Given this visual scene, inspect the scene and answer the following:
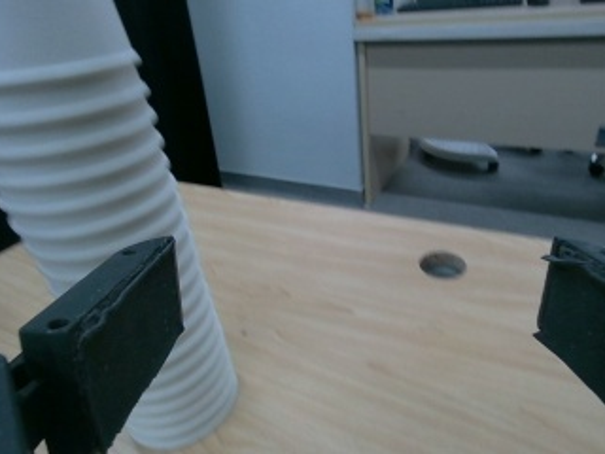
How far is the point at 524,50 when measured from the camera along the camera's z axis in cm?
121.9

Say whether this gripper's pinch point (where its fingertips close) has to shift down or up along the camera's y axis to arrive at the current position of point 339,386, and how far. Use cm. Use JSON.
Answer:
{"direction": "down", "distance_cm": 12.0}

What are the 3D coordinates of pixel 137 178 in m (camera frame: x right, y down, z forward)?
(-0.084, -0.025, 0.213)

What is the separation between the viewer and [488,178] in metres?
1.837

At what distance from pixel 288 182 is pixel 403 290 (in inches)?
61.81

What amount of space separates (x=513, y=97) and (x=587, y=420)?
127.3cm

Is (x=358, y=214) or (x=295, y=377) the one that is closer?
(x=295, y=377)

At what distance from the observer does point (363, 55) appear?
4.858 feet

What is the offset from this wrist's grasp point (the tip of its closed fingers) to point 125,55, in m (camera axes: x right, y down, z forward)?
(-0.099, -0.089, 0.089)

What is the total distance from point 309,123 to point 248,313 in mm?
1415

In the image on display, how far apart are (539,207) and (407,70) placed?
2.473 feet

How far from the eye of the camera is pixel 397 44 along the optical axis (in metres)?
1.407

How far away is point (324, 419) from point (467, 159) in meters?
1.853

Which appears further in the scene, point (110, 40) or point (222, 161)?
point (222, 161)

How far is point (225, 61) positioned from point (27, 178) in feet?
5.700

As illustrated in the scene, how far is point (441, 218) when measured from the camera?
1.603 meters

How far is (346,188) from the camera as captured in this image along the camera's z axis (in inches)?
70.91

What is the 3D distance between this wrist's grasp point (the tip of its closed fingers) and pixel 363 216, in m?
0.439

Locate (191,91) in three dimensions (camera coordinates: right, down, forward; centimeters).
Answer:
(-46.4, -57.1, 175.3)

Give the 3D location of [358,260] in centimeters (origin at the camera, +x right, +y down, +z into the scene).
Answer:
(6.4, 3.7, 46.4)

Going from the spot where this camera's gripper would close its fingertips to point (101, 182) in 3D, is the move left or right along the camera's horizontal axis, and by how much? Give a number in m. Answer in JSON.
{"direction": "left", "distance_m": 0.111}

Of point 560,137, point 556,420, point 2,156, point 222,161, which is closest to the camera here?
point 2,156

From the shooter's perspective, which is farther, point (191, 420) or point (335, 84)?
point (335, 84)

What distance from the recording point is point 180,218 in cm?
25.0

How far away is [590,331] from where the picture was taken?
2.94 inches

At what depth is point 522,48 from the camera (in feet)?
4.001

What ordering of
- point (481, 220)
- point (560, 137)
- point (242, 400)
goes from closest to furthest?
point (242, 400)
point (560, 137)
point (481, 220)
